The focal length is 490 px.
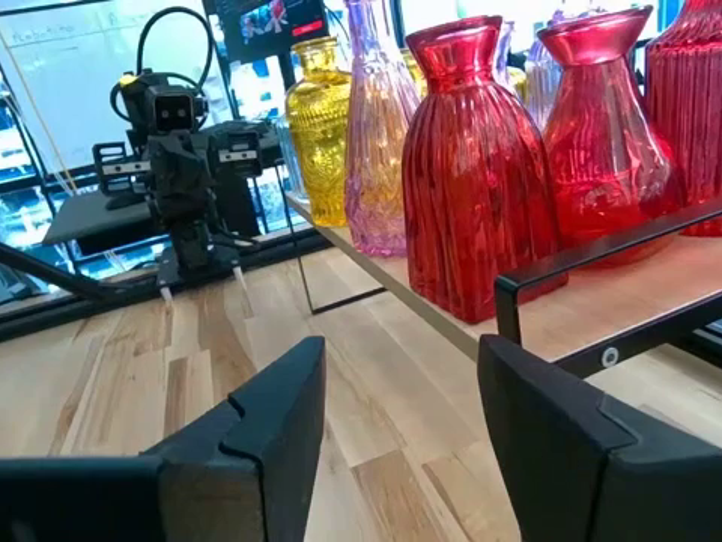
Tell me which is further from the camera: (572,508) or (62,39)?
(62,39)

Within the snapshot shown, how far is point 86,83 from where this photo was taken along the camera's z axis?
296.6cm

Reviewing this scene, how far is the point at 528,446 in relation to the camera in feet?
0.265

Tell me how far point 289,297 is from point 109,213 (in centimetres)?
68.8

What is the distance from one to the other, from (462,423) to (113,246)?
3.040 feet

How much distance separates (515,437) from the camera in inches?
3.38

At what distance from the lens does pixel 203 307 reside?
653 millimetres

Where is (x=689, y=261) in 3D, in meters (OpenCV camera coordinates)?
(0.139, -0.004, 0.205)

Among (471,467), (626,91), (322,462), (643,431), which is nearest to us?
(643,431)

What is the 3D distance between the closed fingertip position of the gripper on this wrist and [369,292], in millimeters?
488

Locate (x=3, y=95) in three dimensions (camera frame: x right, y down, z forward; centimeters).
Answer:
(-213.8, -104.8, 288.5)

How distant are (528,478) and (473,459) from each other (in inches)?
10.22

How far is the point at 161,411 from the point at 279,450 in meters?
0.428

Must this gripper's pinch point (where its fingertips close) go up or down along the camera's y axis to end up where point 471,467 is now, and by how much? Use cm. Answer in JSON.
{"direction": "down", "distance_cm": 10.8}

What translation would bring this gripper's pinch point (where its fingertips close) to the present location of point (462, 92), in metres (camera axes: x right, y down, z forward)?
(0.027, -0.084, 0.071)

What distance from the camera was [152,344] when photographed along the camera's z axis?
57.9 centimetres

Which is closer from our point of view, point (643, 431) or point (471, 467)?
point (643, 431)

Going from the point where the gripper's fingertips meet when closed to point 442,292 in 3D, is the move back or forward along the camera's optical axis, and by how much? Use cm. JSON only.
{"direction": "forward", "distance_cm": 9.5}

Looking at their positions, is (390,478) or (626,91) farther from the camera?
(390,478)

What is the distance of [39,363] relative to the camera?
59.1 cm

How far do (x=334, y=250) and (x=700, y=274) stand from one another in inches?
23.75

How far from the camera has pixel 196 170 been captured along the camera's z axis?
1.632 ft

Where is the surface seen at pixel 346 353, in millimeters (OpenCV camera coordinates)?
(-14, 80, 476)

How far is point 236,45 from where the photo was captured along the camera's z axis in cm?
148.0

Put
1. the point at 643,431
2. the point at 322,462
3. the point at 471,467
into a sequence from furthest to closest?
the point at 322,462
the point at 471,467
the point at 643,431

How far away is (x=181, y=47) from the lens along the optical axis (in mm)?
3000

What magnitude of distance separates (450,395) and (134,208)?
3.067 ft
